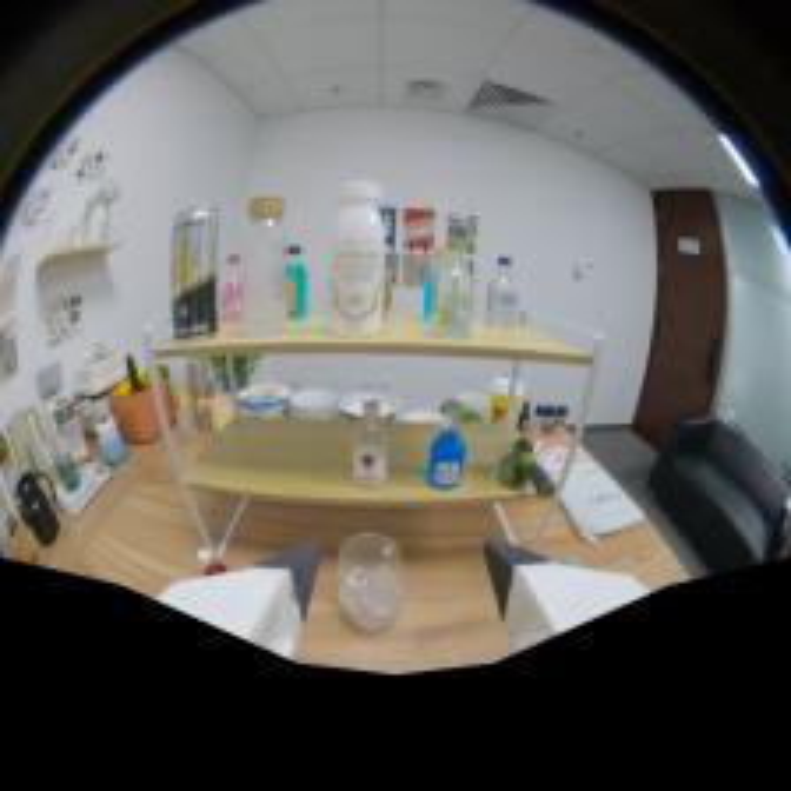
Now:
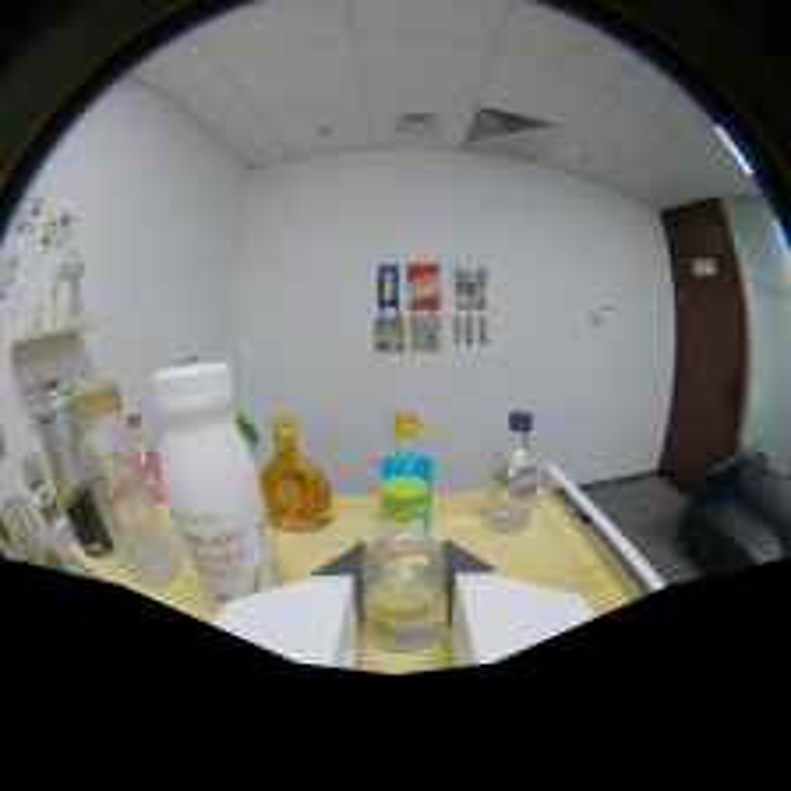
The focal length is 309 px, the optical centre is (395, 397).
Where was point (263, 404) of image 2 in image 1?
hidden
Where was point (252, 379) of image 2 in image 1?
hidden
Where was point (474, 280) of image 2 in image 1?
[466, 227]
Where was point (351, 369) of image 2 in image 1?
hidden
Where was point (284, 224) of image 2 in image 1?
[291, 167]
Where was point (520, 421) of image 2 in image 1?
[504, 261]
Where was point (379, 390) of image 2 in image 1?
hidden
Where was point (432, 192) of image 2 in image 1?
[433, 147]
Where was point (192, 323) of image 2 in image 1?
hidden
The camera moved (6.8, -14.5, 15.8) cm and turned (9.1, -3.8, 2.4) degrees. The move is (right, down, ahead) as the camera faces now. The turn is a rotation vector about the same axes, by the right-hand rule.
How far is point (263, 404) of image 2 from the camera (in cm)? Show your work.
In image 1: hidden, so can't triangulate
Depth by eye ≈ 195.7 cm
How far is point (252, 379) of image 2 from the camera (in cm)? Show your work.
In image 1: hidden, so can't triangulate
Depth by eye ≈ 192.5 cm
